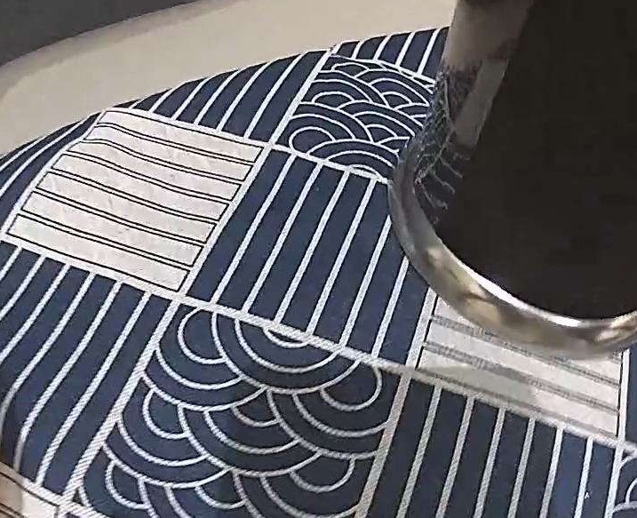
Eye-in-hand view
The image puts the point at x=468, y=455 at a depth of 14.7 cm.
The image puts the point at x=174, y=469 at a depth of 13.8 cm.
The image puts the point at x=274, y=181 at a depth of 20.2 cm.
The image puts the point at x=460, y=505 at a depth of 13.8 cm.
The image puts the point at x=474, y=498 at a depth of 14.0 cm.
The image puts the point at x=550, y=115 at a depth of 11.9 cm.
